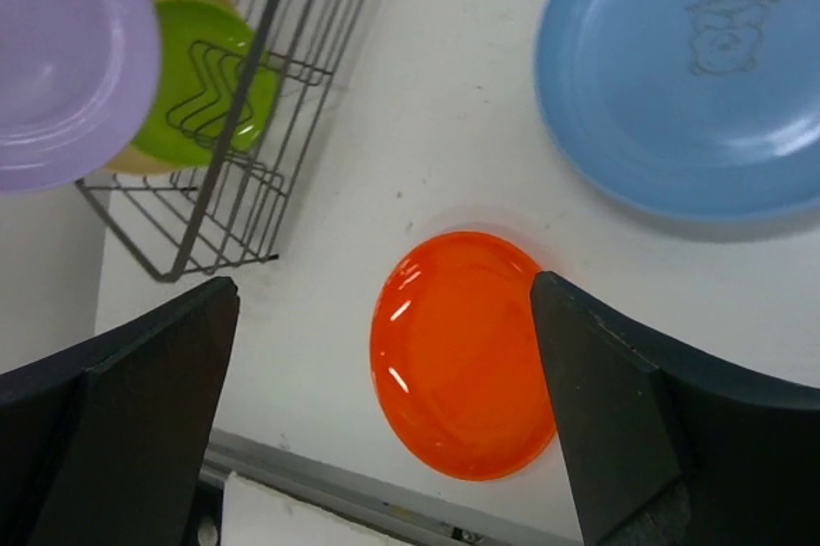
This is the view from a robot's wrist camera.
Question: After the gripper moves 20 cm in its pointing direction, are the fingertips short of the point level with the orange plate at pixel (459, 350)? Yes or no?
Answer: no

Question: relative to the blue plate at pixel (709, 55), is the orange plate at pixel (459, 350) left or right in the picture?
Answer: left

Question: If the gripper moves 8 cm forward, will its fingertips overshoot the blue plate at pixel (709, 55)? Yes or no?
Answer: no

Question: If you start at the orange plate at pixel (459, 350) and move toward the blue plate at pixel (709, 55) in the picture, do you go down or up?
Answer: up

